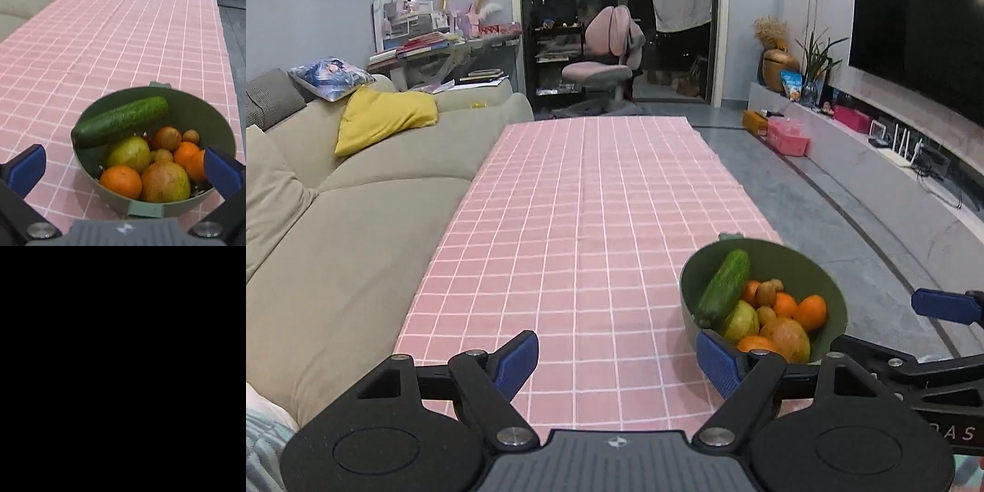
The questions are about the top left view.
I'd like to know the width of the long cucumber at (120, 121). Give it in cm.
3.7 centimetres.
